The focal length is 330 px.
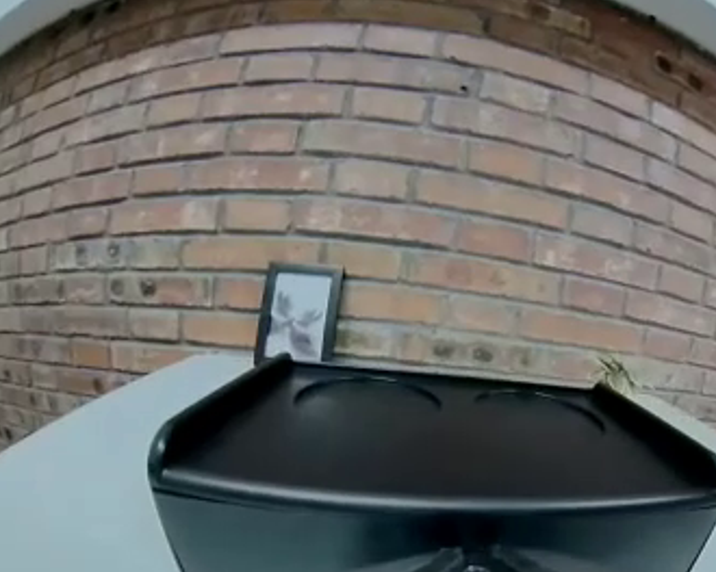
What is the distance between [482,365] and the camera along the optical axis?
0.47m

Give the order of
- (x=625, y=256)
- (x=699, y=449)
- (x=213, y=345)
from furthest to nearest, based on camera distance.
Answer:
(x=213, y=345) → (x=625, y=256) → (x=699, y=449)

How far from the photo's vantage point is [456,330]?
47.4 cm

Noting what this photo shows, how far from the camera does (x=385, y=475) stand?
0.369 feet

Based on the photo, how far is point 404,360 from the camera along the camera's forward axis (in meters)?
0.49

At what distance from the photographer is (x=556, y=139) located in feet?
1.46

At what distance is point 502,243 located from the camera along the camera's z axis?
46.1 cm

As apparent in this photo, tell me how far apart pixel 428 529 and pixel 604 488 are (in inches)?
2.94

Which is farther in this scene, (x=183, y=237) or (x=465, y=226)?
(x=183, y=237)

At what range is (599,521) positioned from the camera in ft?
0.26

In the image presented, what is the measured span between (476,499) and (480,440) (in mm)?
38

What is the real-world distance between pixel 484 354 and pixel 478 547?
41.0cm

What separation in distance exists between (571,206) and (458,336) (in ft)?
0.89

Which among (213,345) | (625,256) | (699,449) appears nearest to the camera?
(699,449)

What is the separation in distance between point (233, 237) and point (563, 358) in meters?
0.55

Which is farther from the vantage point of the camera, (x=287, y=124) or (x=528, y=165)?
(x=287, y=124)

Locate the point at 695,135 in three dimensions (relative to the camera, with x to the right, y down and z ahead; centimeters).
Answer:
(55.6, -33.1, 39.2)

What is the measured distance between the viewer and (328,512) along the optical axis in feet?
0.34

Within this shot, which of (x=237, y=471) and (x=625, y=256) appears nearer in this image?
(x=237, y=471)

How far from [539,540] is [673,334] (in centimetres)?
57.9

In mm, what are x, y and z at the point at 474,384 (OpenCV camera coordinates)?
(77, 66, 206)

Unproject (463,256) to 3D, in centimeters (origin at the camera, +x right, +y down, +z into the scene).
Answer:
(14.9, -4.7, 47.1)

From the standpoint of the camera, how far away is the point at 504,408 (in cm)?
16.6
